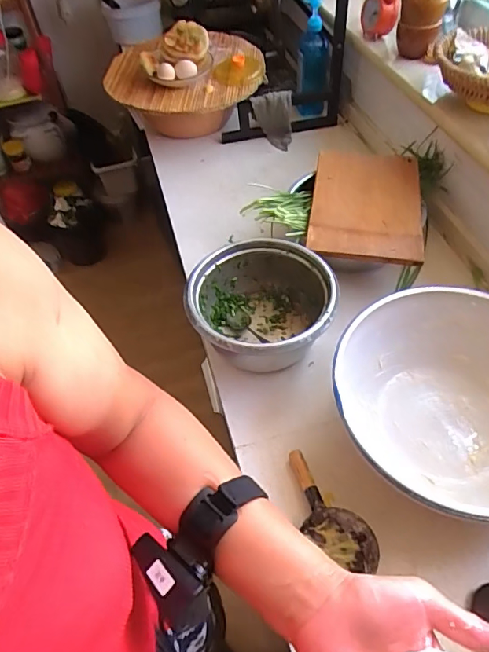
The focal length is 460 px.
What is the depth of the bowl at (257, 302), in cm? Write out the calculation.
Endpoints: (183, 305), (337, 305)
Real size ≈ 25.6 cm
Apparent size = 337 − 183 = 154 px
Depth = focal length × real size / apparent size = 460 × 25.6 / 154 = 76.5 cm
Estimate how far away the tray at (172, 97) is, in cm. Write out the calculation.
Endpoints: (102, 84), (265, 64)
Real size ≈ 41.1 cm
Apparent size = √((265 − 102)² + (84 − 64)²) = 164 px
Depth = focal length × real size / apparent size = 460 × 41.1 / 164 = 115.3 cm
